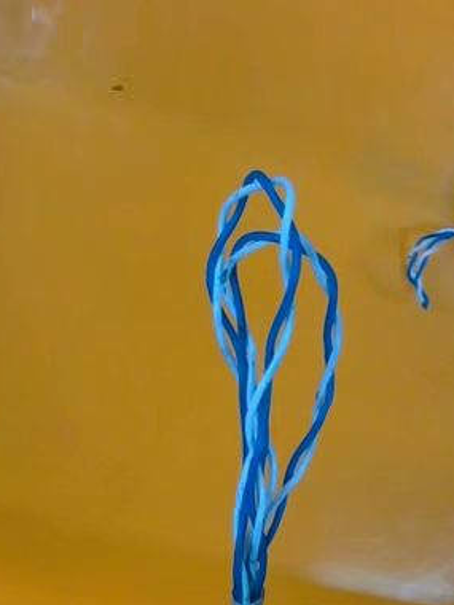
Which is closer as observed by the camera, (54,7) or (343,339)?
(54,7)

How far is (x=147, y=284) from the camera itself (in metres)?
0.207

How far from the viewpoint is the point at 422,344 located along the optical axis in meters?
0.215

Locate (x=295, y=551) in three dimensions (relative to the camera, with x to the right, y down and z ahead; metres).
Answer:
(0.026, 0.096, 0.235)

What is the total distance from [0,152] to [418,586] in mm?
220

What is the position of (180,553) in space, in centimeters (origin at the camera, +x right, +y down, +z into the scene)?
(-1.8, 9.6, 23.4)

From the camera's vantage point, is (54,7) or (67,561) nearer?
(54,7)

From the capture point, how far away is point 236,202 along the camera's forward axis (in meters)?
0.199

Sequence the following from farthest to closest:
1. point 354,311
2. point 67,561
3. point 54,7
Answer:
point 67,561 > point 354,311 > point 54,7

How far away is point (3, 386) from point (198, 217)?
8.8cm

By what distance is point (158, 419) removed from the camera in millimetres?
219

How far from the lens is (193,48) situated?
19.0cm

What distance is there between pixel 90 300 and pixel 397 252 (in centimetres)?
10.2

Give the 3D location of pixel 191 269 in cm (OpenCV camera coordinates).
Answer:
(-1.1, -1.0, 20.6)

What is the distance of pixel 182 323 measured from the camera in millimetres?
211

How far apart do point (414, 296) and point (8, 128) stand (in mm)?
138

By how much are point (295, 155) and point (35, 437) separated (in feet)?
0.426

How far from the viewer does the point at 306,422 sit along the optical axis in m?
0.221

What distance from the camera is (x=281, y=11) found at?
0.616 ft

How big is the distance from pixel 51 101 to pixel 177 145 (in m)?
0.039

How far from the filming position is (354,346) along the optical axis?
0.214 m

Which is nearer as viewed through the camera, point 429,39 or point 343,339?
point 429,39

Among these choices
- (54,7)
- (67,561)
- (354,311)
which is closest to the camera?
(54,7)
